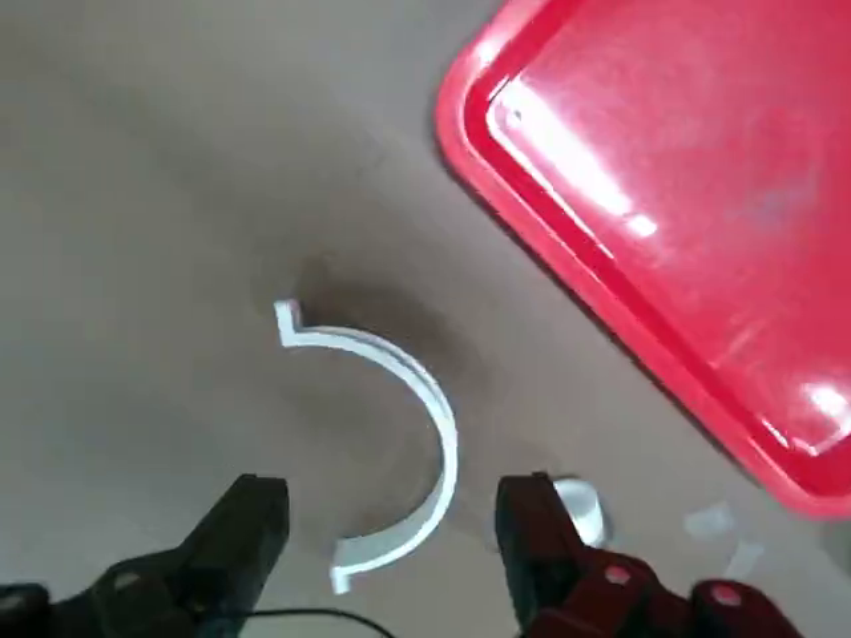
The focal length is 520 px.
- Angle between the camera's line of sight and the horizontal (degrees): 73 degrees
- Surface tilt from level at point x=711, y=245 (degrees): 0 degrees
